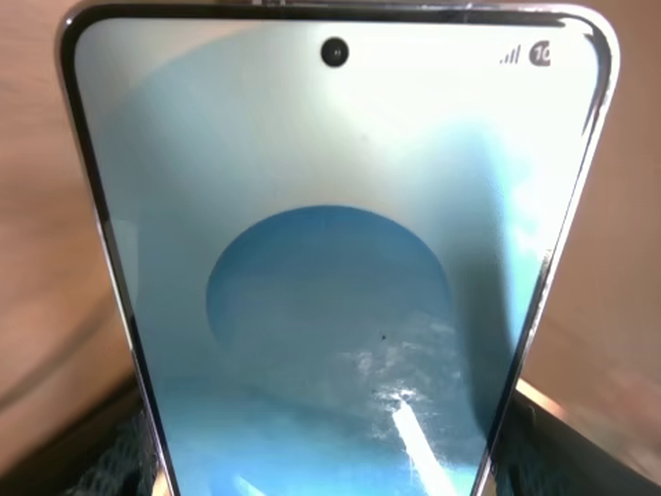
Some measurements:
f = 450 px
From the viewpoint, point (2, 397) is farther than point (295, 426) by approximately 8 inches.
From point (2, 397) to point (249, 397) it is 12 inches.
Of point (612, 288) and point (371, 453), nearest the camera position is point (371, 453).
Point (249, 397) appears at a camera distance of 3 inches.
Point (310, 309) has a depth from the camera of 3 inches.
